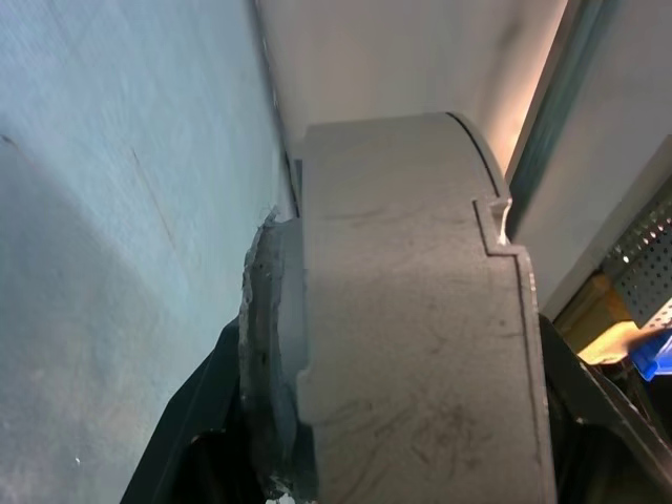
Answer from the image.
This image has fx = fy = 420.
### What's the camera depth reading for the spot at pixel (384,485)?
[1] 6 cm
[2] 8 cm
[1] 6 cm

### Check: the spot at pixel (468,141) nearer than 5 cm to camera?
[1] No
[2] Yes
[1] No

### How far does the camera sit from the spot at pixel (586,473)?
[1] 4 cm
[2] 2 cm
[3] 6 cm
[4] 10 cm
[3] 6 cm

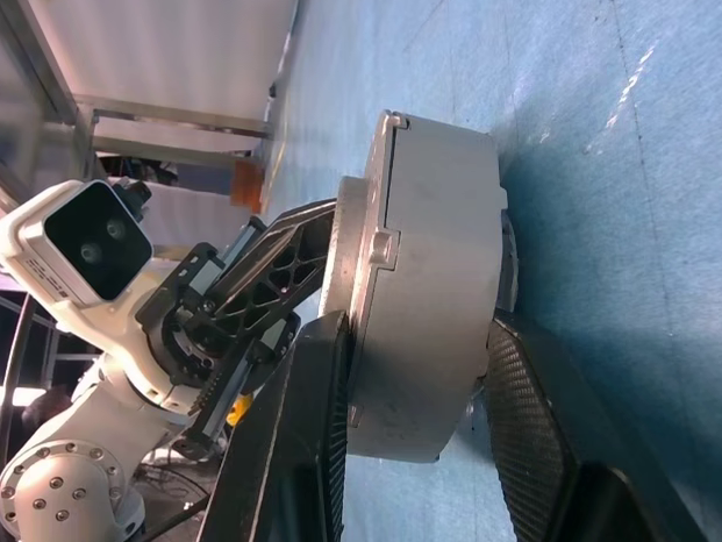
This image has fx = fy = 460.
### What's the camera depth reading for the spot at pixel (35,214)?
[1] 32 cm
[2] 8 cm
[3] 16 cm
[3] 16 cm

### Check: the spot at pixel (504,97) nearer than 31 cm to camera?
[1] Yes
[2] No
[1] Yes

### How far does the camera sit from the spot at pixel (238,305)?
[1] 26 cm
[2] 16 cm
[2] 16 cm

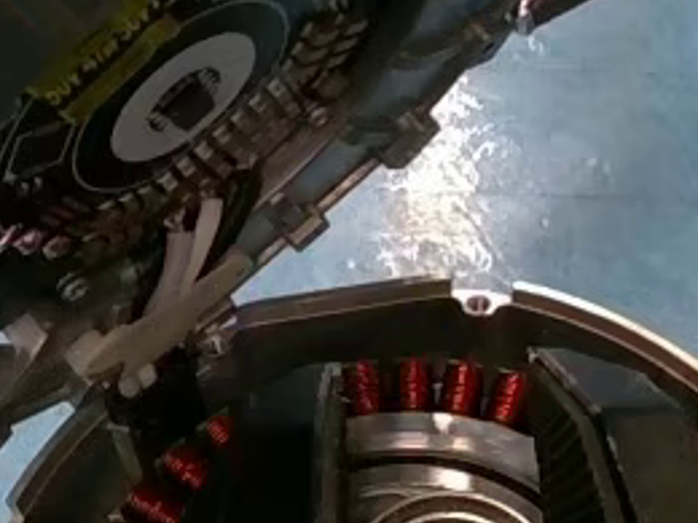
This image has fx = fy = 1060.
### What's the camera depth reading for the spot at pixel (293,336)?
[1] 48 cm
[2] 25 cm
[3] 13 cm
[3] 13 cm

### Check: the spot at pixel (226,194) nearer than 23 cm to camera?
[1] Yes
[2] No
[1] Yes

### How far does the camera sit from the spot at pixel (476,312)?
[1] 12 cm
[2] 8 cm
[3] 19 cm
[1] 12 cm

